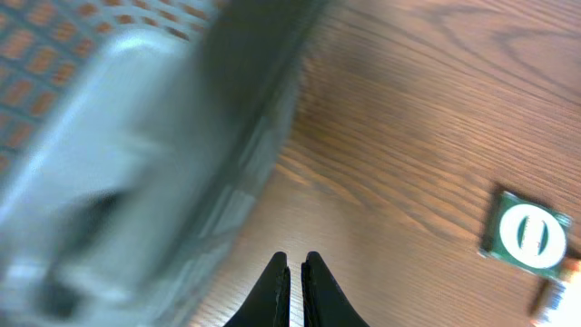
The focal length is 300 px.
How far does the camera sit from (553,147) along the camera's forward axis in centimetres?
32.0

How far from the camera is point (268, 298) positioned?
2.52 inches

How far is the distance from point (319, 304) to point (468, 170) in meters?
0.319

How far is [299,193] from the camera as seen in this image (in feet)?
1.044

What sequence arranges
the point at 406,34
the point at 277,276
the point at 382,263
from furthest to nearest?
the point at 406,34, the point at 382,263, the point at 277,276

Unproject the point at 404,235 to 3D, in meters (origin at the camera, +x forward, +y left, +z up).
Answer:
(0.306, -0.116, -0.074)

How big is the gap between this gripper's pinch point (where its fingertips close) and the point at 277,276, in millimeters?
21

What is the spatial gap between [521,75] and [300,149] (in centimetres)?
27.1

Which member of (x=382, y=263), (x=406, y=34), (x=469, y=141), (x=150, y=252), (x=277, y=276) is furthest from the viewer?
(x=406, y=34)

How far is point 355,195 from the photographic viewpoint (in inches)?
12.45

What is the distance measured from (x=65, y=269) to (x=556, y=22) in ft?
1.970

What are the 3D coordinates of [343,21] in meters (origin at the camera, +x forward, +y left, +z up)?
(0.361, -0.063, 0.176)

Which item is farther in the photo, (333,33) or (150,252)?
(333,33)

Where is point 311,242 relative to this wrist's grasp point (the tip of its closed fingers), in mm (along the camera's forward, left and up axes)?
(212, -21, -47)

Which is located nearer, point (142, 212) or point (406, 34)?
point (142, 212)

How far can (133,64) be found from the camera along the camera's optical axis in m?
0.311

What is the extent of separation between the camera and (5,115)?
0.259 m

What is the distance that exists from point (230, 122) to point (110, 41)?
15.7cm

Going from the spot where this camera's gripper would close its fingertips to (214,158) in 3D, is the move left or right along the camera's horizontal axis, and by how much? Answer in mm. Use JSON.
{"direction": "left", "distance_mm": 76}

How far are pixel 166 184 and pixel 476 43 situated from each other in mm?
385

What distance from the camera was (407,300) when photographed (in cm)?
29.3

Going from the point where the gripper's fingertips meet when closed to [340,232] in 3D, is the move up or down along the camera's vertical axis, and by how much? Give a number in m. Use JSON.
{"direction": "down", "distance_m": 0.038}

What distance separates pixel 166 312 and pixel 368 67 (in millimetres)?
333

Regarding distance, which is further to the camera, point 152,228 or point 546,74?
point 546,74

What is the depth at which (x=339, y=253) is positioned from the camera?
304 millimetres

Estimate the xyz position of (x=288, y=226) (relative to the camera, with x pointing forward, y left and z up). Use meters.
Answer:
(0.311, 0.005, -0.066)

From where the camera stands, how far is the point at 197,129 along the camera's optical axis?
29.9cm
